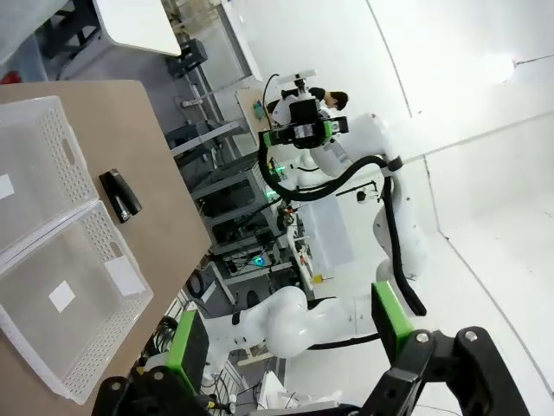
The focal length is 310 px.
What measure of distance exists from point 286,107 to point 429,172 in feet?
13.657

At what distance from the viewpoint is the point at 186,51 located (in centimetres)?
306.9

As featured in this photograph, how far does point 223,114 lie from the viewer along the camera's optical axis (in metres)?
3.880

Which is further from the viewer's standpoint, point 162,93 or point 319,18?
point 319,18

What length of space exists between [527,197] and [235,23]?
498.8 centimetres

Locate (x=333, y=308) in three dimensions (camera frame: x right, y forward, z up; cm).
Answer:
(14.7, 80.7, -25.3)

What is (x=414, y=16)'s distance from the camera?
333.6 cm

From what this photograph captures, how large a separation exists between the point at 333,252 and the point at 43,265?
244.4cm

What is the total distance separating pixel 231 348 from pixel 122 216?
1.649 ft

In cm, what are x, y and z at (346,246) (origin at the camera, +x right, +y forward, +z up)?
(58.9, 267.8, -28.9)

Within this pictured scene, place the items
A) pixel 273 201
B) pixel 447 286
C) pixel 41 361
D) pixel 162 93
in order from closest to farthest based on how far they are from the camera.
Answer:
pixel 41 361, pixel 273 201, pixel 162 93, pixel 447 286

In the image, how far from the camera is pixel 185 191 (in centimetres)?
98.8

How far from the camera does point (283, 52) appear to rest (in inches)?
148.75

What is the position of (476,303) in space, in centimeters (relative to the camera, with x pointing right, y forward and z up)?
(213.2, 282.7, -97.6)

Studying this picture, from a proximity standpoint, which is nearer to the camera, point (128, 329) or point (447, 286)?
point (128, 329)

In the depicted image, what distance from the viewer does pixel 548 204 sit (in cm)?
352.2

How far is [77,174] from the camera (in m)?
0.486

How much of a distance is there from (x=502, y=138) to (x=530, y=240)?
1.586m

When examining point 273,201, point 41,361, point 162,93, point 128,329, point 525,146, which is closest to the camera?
point 41,361

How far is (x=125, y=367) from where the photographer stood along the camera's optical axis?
0.506m

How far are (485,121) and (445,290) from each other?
2494mm

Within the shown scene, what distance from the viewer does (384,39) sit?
3.533 m
